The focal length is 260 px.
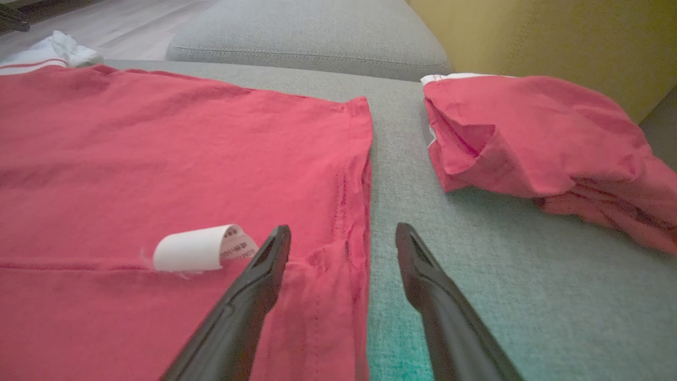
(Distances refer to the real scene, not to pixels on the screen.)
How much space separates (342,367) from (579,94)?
266 mm

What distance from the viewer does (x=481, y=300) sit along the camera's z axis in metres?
0.118

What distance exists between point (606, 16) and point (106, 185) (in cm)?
56.2

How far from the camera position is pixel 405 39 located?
0.478m

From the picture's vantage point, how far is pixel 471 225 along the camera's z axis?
0.480ft

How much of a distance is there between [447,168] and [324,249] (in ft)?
0.283

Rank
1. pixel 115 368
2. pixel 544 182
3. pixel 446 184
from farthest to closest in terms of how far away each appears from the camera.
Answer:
pixel 446 184, pixel 544 182, pixel 115 368

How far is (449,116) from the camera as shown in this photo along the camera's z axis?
17.0cm

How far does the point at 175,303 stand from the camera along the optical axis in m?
0.103

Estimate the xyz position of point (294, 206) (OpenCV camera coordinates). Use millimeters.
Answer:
(-24, -3, 140)

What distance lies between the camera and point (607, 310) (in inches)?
4.78

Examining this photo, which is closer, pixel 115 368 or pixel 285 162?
pixel 115 368

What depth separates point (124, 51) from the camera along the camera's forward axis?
4.151 feet

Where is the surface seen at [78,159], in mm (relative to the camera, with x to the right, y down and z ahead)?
(-153, -31, 147)

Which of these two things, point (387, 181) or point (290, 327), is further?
point (387, 181)

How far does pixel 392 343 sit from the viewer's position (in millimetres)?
103

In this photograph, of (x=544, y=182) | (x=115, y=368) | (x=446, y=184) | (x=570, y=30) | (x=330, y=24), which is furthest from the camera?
(x=330, y=24)

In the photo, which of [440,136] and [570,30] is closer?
[440,136]

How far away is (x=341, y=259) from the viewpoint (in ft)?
0.382

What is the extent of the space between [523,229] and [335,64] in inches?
16.33

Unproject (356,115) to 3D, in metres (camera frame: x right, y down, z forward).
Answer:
(0.013, -0.074, 0.199)

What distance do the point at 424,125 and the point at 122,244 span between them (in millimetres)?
216

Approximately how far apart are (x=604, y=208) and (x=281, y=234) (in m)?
0.184
